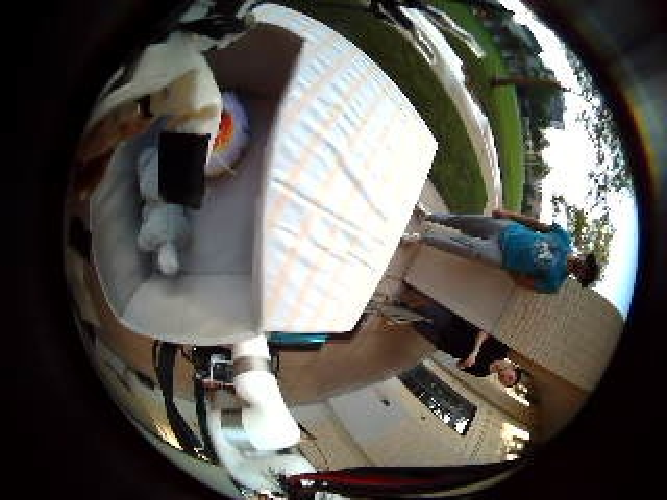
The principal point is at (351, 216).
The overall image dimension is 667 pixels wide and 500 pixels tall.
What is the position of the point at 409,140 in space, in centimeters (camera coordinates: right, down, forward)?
(17.5, -25.4, 39.3)

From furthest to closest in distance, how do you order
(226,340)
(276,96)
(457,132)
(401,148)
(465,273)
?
(457,132)
(465,273)
(401,148)
(276,96)
(226,340)

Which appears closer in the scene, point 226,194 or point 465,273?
point 226,194

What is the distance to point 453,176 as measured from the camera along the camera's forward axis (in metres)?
1.842

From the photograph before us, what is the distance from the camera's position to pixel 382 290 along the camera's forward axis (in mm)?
1654

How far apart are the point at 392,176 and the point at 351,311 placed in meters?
0.400

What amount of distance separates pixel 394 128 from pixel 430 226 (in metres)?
1.756

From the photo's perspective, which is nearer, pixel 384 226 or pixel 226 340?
pixel 226 340

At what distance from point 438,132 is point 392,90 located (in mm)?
1704

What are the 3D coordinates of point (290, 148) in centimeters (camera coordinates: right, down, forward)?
(-10.3, -14.4, 25.2)

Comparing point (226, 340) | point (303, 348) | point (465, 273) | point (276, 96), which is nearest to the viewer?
point (226, 340)

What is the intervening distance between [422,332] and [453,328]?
34.6cm

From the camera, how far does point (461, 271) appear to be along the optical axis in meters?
1.333

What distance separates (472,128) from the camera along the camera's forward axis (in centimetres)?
194.6

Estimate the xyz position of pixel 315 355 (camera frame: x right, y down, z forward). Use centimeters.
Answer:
(-35.6, 137.9, 141.3)

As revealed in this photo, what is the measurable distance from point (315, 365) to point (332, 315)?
5.841 feet

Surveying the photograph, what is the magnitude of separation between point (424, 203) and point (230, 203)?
1809mm

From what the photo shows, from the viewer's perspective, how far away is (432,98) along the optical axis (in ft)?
4.440

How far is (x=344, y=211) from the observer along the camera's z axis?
0.342m

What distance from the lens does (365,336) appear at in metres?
1.744

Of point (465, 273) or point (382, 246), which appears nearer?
point (382, 246)

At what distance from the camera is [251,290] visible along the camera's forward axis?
0.700ft

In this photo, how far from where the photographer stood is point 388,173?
1.254 feet
